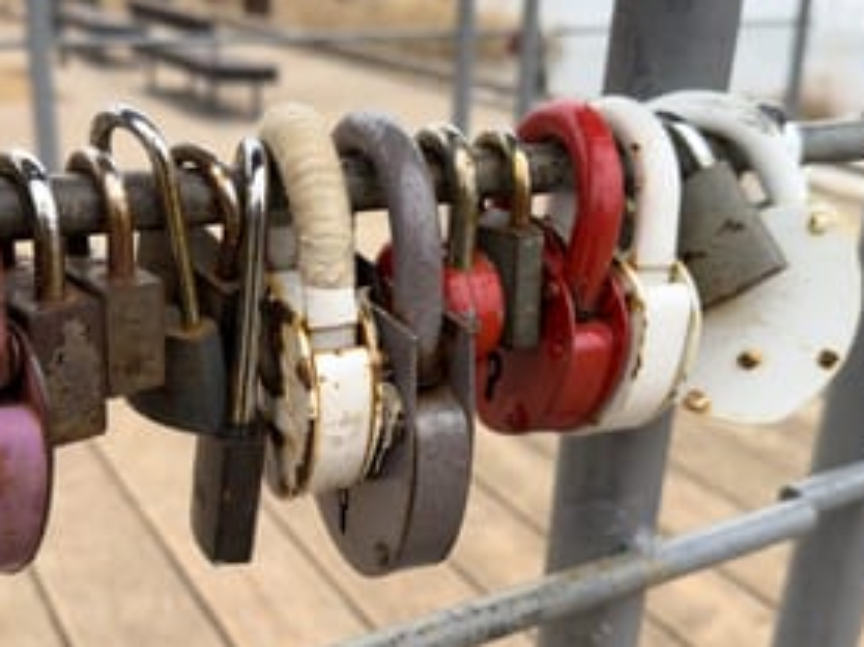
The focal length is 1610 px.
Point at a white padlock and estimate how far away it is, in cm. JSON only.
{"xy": [318, 321], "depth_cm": 39.9}
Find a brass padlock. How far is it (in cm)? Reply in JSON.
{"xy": [243, 415], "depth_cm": 40.3}
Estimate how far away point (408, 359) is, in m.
0.403
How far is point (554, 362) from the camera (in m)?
0.439
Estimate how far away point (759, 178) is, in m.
0.468
